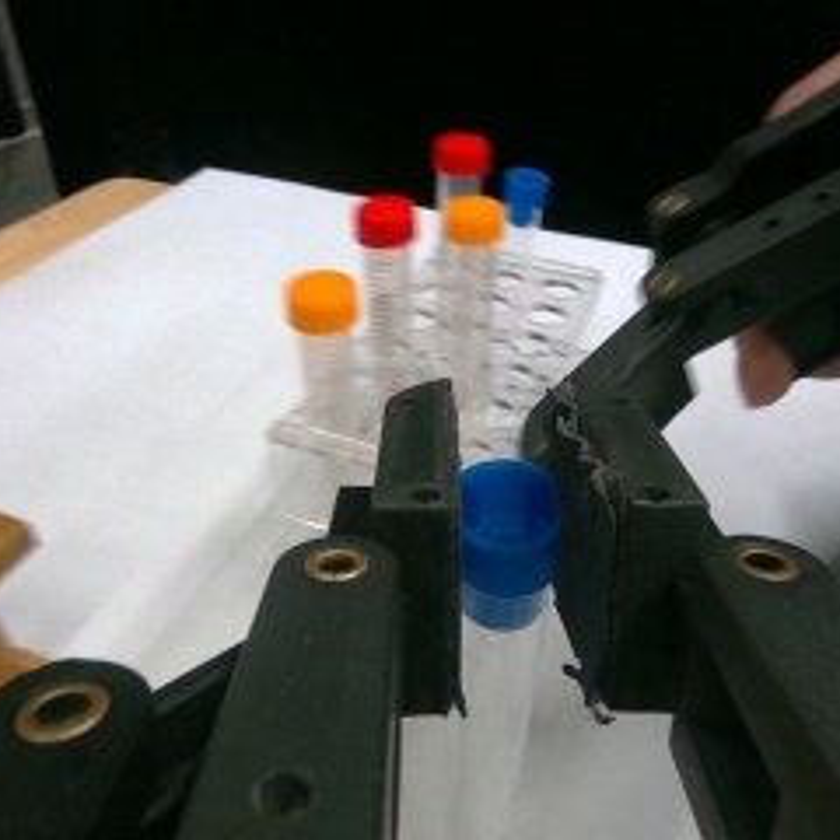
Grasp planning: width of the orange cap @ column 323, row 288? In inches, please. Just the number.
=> 0.7
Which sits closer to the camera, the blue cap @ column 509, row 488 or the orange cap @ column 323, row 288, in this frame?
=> blue cap
